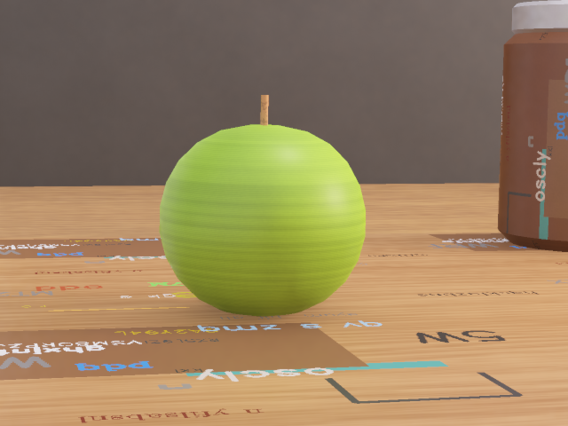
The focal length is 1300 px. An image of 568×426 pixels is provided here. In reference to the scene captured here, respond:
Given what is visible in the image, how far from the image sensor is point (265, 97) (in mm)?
432

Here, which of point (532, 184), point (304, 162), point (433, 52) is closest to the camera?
point (304, 162)

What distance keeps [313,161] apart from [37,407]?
138 millimetres

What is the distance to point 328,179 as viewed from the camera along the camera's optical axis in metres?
0.41

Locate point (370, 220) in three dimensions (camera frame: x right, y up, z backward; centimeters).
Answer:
(5.1, -0.4, -76.1)

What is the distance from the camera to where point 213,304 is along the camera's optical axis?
42.8cm

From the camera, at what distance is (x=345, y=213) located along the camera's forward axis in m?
0.42

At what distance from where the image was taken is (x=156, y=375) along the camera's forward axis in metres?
0.35

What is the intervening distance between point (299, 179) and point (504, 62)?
0.26 m

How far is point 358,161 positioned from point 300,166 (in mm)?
612

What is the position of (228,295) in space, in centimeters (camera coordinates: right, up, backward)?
(-1.8, -2.6, -41.6)

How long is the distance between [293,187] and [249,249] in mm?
24

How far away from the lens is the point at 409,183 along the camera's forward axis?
103.4 centimetres

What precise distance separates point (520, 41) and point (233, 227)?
0.875 feet

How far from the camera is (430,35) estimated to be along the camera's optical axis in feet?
3.37

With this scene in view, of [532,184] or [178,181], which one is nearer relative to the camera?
[178,181]

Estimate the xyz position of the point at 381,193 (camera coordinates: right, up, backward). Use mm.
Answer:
(70, 14, -938)

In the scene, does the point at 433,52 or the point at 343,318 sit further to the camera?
the point at 433,52

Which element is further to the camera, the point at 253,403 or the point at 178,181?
the point at 178,181

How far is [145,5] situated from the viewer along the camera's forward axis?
96.0 centimetres

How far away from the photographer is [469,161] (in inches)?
41.22

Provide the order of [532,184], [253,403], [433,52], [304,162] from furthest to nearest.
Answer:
[433,52] > [532,184] > [304,162] > [253,403]
